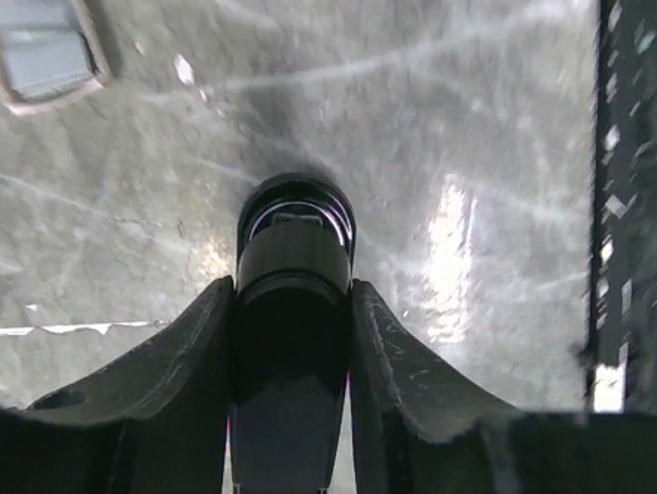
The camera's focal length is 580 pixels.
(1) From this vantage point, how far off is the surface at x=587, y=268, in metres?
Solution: 0.202 metres
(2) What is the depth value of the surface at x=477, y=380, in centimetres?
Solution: 21.1 centimetres
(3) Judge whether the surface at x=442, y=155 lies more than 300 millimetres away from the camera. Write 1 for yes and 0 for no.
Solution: 0
